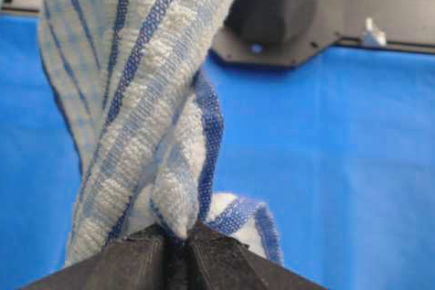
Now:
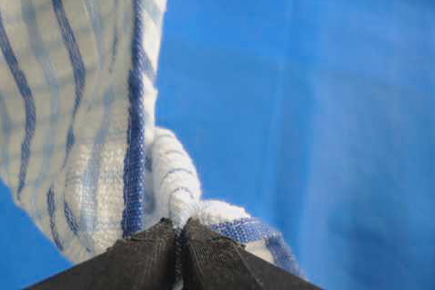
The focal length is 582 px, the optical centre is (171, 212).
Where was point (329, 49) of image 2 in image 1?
[360, 139]
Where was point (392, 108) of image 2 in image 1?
[428, 188]
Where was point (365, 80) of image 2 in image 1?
[397, 164]
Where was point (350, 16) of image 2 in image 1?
[376, 105]
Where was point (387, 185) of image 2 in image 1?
[431, 264]
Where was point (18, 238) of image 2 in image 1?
out of view
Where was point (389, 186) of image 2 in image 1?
[434, 264]
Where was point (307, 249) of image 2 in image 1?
out of view
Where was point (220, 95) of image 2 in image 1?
[260, 192]
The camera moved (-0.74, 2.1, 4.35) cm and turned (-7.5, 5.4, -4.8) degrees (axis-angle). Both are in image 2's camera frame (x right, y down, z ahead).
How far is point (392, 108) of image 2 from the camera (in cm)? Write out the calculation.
In image 1: (428, 188)
Lens distortion: small
Corrected for the turn = (428, 188) rotated by (7.5, -5.4, 4.8) degrees = (372, 132)
Shift in y = 132 − 108 = 24 px
Pixels from centre = 132 − 212 = -80 px
Depth = (focal length × move down − pixels from centre × move ahead) ÷ shift = (582 × 2.1 − (-80) × 4.35) ÷ 24 = (1222.2 − (-348)) ÷ 24 = 1570.2 ÷ 24 = 65.4 cm
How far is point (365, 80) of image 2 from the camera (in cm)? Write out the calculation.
In image 1: (397, 164)
Lens distortion: small
Corrected for the turn = (397, 164) rotated by (7.5, -5.4, 4.8) degrees = (345, 106)
Shift in y = 106 − 80 = 26 px
Pixels from centre = 106 − 212 = -106 px
Depth = (focal length × move down − pixels from centre × move ahead) ÷ shift = (582 × 2.1 − (-106) × 4.35) ÷ 26 = (1222.2 − (-461.1)) ÷ 26 = 1683.3 ÷ 26 = 64.7 cm
